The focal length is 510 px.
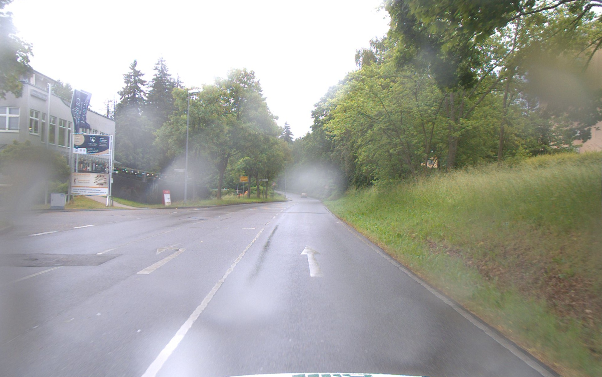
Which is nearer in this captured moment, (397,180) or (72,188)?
(397,180)

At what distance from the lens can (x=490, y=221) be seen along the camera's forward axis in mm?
14352

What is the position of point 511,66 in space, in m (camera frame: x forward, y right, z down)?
(16.34, 6.63, -3.64)

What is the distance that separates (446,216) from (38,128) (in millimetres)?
38690

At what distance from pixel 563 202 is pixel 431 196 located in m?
9.23

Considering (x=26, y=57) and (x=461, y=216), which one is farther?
(x=461, y=216)

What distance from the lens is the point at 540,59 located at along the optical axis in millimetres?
17252

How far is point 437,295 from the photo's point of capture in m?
7.27

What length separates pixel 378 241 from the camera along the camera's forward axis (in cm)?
1459

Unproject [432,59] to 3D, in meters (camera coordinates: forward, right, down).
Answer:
(12.92, 3.23, -3.05)

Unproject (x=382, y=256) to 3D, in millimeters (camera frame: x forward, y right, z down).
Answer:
(11476, 1741, 1525)

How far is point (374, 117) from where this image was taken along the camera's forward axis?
92.8 ft

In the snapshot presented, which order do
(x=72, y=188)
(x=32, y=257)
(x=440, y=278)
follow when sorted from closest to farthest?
(x=440, y=278), (x=32, y=257), (x=72, y=188)

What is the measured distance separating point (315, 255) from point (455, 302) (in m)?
4.75

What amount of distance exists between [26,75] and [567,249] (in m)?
13.4

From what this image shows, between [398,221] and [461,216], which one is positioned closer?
[461,216]

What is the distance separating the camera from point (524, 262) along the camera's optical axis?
10.6 metres

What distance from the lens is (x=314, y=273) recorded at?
9.09 metres

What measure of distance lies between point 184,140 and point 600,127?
1234 inches

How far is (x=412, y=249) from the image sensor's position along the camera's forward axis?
12.4 meters

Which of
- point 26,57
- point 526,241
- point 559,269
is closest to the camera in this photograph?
point 559,269

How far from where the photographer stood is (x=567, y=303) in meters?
7.57

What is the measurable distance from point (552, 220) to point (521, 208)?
1.98 m
